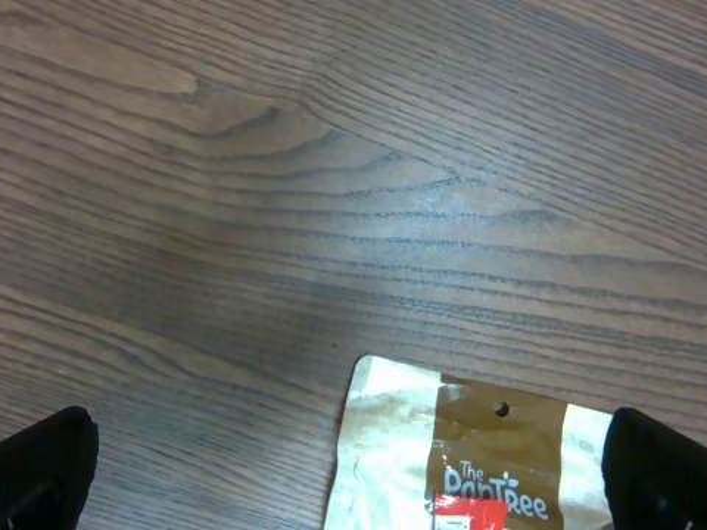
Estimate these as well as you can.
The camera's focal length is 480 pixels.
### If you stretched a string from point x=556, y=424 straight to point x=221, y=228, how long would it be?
20 cm

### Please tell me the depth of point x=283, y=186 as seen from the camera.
23 cm

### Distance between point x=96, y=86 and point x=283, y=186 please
10 cm

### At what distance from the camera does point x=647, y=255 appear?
25 cm

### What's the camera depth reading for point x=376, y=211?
24 cm

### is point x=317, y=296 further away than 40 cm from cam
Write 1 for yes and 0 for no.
0

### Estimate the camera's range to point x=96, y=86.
22 cm

